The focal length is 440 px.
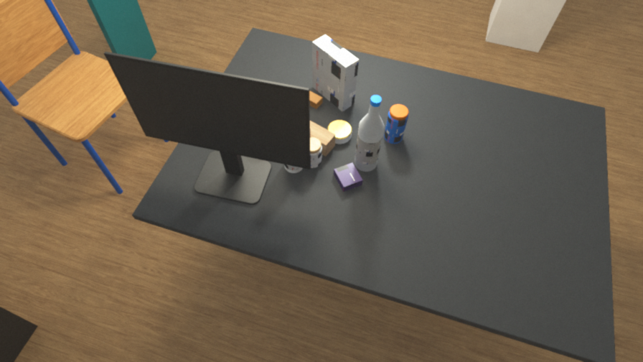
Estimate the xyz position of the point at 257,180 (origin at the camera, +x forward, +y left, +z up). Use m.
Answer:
(1.409, 0.207, 0.001)

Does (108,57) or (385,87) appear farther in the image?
(385,87)

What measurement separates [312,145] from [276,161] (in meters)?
0.15

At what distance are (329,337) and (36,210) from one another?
157.5 centimetres

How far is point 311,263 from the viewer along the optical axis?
1267 mm

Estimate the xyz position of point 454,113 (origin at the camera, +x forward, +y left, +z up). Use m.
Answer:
(1.592, -0.484, 0.247)

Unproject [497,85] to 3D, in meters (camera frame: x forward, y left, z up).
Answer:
(1.671, -0.673, 0.363)

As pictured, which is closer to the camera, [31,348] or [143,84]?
[143,84]

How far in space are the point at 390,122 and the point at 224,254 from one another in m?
1.08

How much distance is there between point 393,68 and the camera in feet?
5.63

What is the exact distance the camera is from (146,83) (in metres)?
1.13

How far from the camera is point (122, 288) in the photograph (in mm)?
1970

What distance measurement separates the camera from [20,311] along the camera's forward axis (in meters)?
1.91

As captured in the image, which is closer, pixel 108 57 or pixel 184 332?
pixel 108 57

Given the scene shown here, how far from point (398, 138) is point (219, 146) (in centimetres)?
59.6

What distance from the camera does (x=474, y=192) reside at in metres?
1.41

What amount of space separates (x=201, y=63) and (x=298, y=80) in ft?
4.41

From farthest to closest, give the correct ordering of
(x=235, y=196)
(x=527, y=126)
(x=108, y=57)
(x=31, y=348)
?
(x=31, y=348) → (x=527, y=126) → (x=235, y=196) → (x=108, y=57)

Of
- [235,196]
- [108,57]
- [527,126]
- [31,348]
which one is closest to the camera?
[108,57]

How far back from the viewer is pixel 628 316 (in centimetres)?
193.0

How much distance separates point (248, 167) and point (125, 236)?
102.6cm

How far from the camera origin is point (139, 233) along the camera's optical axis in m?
2.12

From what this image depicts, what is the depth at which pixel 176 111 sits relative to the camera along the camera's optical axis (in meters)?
1.19
